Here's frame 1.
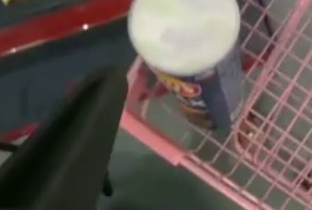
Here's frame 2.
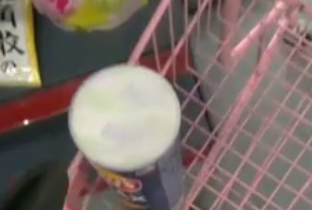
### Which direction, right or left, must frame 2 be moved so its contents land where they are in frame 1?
right

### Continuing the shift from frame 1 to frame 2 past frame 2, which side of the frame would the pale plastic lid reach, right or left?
left

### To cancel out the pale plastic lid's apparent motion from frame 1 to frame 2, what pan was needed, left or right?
left

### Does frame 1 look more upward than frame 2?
no

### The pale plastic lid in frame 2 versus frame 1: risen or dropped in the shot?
dropped

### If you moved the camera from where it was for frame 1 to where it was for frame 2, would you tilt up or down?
up

